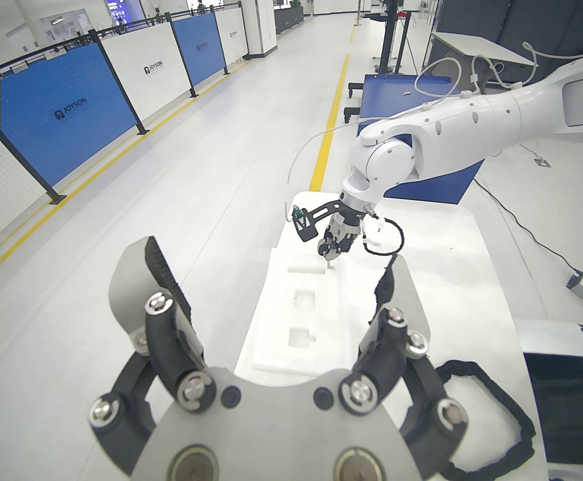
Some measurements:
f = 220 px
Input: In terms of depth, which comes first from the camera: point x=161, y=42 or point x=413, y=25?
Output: point x=161, y=42
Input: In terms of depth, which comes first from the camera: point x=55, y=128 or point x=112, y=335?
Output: point x=112, y=335
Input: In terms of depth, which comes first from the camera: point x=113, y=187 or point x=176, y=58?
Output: point x=113, y=187
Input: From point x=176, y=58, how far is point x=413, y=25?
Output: about 14 ft
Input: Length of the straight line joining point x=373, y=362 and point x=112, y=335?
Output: about 5 ft
